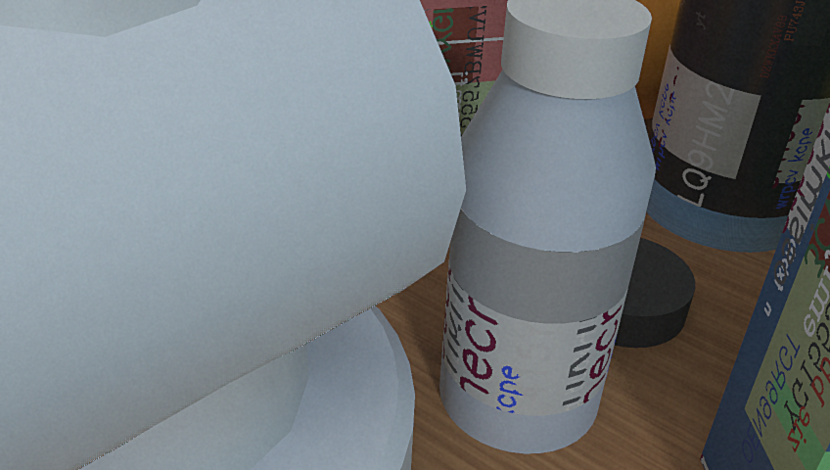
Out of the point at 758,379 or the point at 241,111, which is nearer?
the point at 241,111

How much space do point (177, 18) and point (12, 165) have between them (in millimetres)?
34

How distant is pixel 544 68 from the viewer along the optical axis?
17.1 cm

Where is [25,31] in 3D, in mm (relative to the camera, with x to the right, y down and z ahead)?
(-54, -28, 117)

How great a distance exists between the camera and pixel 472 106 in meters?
0.300

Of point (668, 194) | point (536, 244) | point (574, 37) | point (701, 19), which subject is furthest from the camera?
point (668, 194)

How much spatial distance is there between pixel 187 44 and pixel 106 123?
0.018 metres

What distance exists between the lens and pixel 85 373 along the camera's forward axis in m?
0.119

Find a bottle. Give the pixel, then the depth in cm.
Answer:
(547, 224), 18.2 cm

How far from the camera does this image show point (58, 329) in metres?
0.115

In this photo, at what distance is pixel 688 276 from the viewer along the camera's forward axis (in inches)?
10.57

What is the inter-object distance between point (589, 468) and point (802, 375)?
0.068 meters

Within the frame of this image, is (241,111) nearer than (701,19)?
Yes

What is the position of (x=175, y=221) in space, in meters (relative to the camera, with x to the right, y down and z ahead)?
(-0.035, -0.002, 0.122)

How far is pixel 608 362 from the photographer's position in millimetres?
222

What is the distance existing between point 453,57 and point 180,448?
172mm

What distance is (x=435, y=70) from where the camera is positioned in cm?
15.1

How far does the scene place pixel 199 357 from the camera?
136mm
